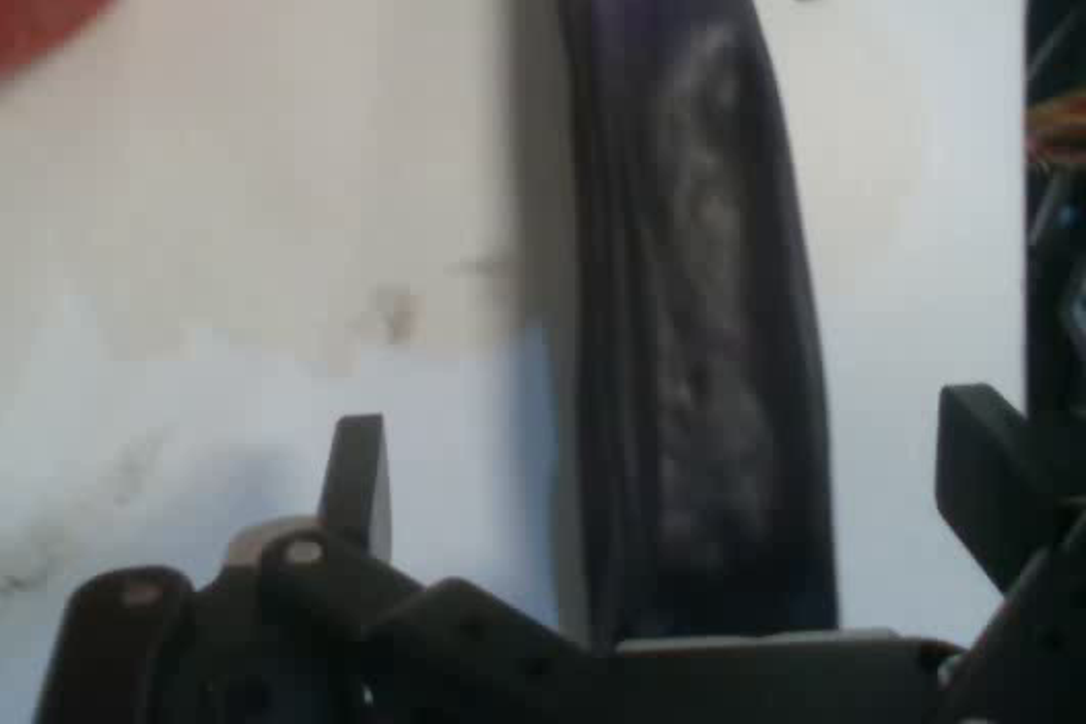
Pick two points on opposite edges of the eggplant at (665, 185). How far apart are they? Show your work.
True span ≈ 3.7 cm
Edges: (576, 192), (794, 175)
Span in the image = √((794 − 576)² + (192 − 175)²) = 219 px
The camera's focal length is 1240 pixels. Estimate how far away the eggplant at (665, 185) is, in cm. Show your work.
Depth = focal length × true span / span in the image = 1240 × 3.7 / 219 = 20.9 cm
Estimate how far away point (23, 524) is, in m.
0.221
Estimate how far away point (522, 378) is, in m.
0.234
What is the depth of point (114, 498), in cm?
22.3
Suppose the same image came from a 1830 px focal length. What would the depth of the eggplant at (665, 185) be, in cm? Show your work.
Depth = focal length × true span / span in the image = 1830 × 3.7 / 219 = 30.9 cm
